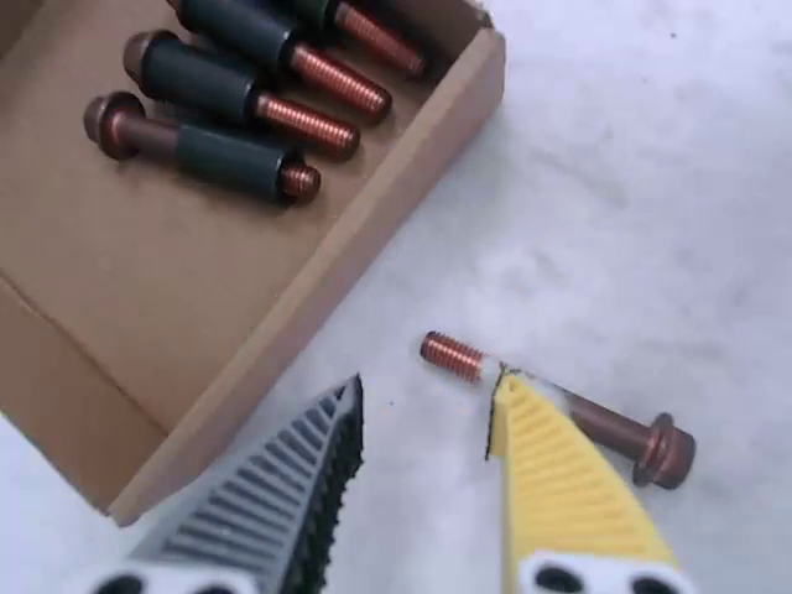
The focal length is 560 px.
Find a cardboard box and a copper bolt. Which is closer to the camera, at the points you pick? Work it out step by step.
Cardboard box: at (161, 296), depth ≈ 18.6 cm
Copper bolt: at (319, 71), depth ≈ 16.3 cm
Depths: 16.3 < 18.6
Answer: copper bolt
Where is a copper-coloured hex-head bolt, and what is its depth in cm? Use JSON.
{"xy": [661, 451], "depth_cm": 14.3}
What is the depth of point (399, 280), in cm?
17.2
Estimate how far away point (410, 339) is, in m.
0.172
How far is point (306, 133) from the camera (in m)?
0.166
